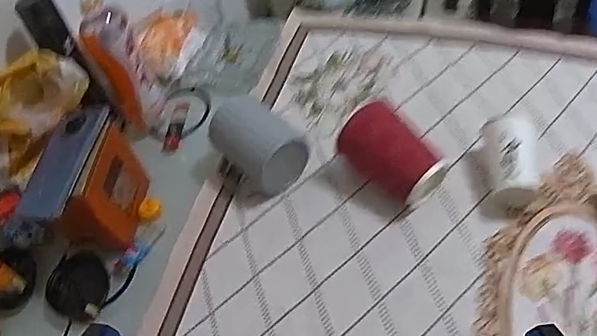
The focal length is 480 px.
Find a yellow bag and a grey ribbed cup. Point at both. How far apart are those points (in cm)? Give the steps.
Yellow bag: at (22, 102), depth: about 50.8 cm
Grey ribbed cup: at (257, 141), depth: about 52.9 cm
Offset across the image: about 30.3 cm
Depth offset = 52.9 - 50.8 = 2.1 cm
Total distance = sqrt(offset across the image^2 + depth offset^2) = sqrt(30.3^2 + 2.1^2) = 30.4 cm
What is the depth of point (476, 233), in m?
0.506
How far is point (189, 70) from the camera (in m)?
0.704
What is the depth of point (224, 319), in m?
0.488
